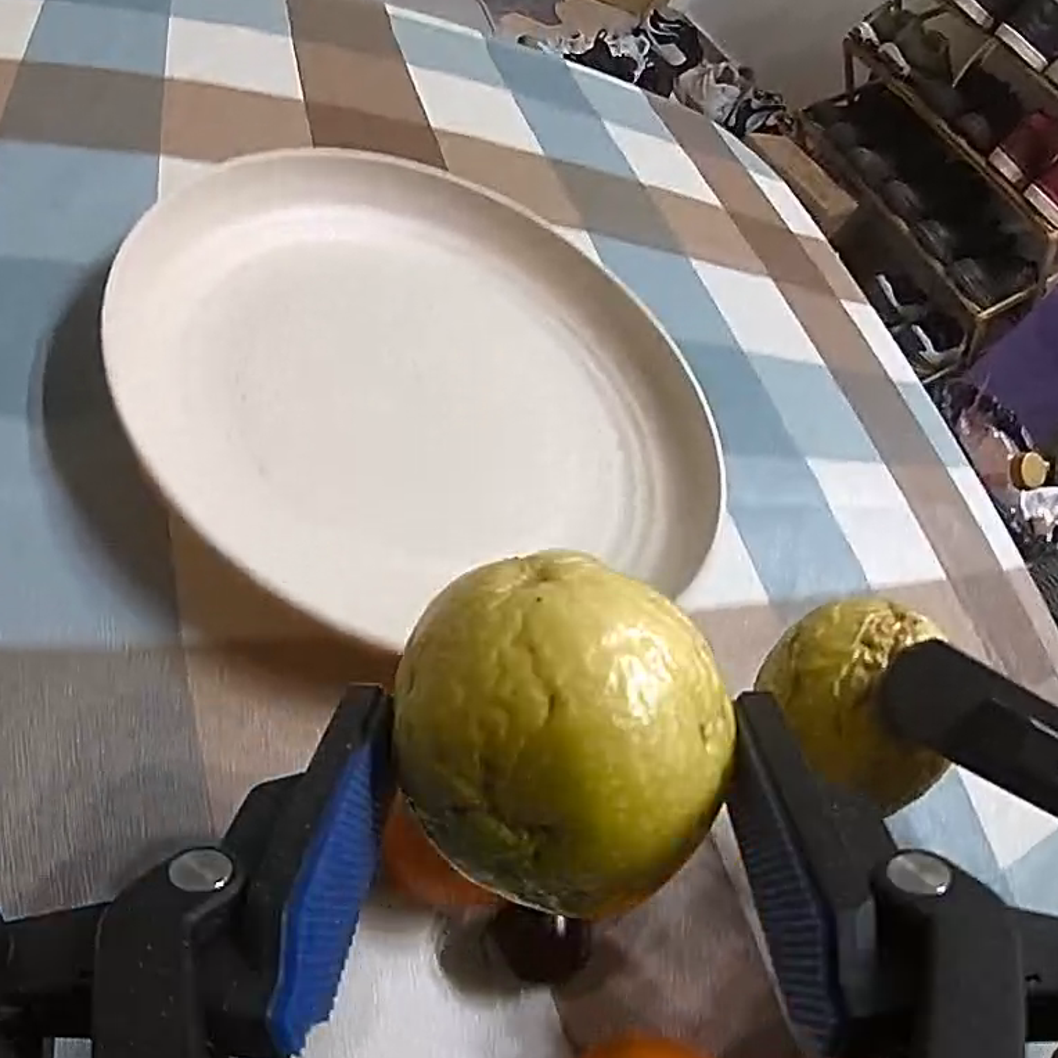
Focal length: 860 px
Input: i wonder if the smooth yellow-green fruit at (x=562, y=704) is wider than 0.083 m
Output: No.
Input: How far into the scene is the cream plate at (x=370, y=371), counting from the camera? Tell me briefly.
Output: Close to 0.260 m.
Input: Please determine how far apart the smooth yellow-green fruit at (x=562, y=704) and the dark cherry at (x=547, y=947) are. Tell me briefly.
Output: My estimate is 0.101 m.
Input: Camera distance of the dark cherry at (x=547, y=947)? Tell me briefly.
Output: 0.164 m.
